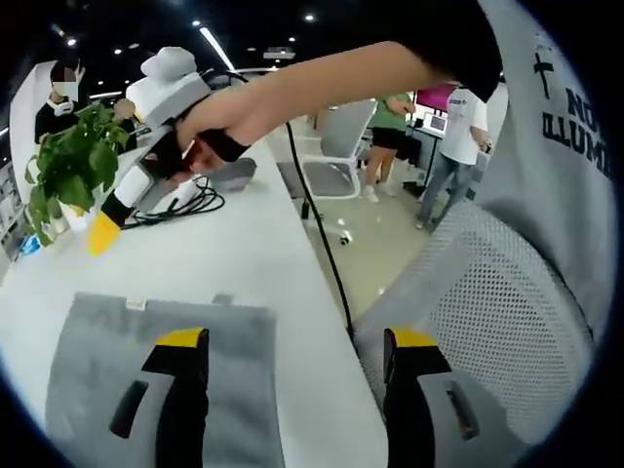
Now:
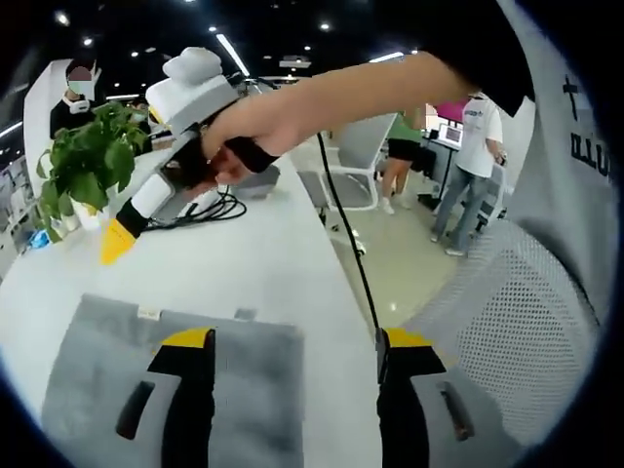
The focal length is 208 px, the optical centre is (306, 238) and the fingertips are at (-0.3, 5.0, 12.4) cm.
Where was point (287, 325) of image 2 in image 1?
[261, 307]
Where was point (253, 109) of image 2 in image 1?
[224, 102]
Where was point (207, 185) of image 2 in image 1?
[183, 175]
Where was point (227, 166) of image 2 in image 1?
[201, 156]
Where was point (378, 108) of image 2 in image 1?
[345, 97]
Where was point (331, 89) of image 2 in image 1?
[300, 79]
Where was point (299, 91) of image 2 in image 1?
[269, 82]
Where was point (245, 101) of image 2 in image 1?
[216, 95]
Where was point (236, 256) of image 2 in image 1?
[215, 247]
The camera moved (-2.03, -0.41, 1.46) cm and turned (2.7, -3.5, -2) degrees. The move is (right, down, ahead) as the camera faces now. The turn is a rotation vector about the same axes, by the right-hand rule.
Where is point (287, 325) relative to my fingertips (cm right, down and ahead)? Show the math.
In image 1: (261, 307)
Lens distortion: too large to triangulate
Estimated depth: about 20.6 cm
Right of the camera: about -2.0 cm
Down from the camera: about 9.3 cm
From the fingertips = (right, down, depth) - fingertips = (-2.0, 9.3, 20.6) - (-0.3, 5.0, 12.4) = (-1.7, 4.3, 8.2) cm
Between the fingers? no
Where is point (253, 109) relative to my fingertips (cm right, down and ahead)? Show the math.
In image 1: (224, 102)
Lens distortion: too large to triangulate
Estimated depth: about 13.4 cm
Right of the camera: about -4.1 cm
Down from the camera: about -9.9 cm
From the fingertips = (right, down, depth) - fingertips = (-4.1, -9.9, 13.4) - (-0.3, 5.0, 12.4) = (-3.8, -14.9, 1.0) cm
Between the fingers? no
